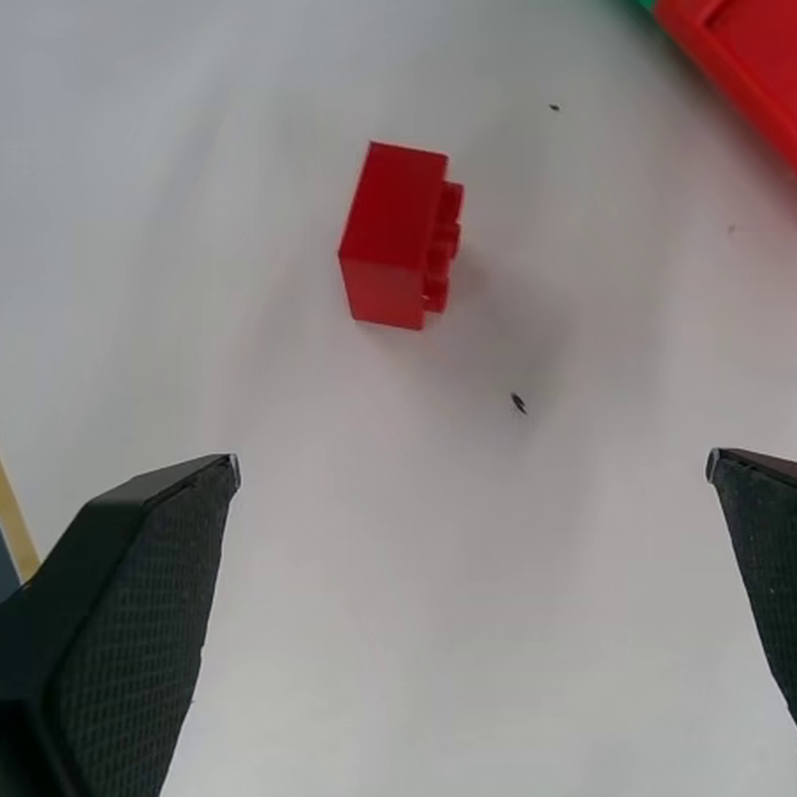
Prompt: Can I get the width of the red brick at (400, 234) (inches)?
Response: 1.0

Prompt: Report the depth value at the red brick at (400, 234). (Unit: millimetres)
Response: 154

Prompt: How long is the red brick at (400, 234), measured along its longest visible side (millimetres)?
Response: 44

